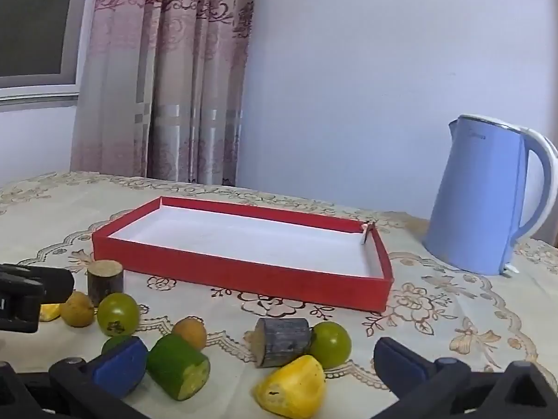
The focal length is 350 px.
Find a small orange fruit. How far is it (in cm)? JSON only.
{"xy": [190, 333], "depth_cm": 24.2}
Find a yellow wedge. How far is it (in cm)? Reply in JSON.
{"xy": [291, 393], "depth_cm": 19.3}
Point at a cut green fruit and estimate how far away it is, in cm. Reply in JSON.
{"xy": [178, 368], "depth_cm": 19.6}
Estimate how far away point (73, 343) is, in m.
0.236
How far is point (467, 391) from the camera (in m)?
0.074
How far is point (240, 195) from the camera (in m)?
0.679
